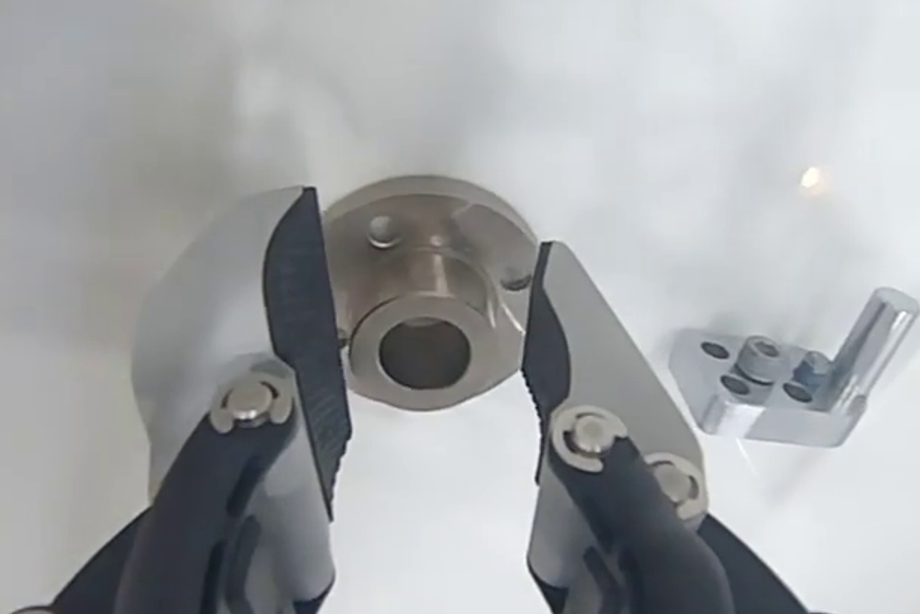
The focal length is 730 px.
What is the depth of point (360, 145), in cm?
14.5
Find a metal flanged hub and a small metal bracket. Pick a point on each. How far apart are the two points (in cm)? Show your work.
Metal flanged hub: pixel (425, 351), depth ≈ 14.5 cm
Small metal bracket: pixel (775, 386), depth ≈ 16.8 cm
Difference across the image ≈ 8.4 cm
Depth difference = 16.8 − 14.5 = 2.3 cm
Total distance = √(difference across the image² + depth difference²) = √(8.4² + 2.3²) = 8.7 cm
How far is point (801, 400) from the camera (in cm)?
16.9
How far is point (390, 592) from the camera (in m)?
0.227
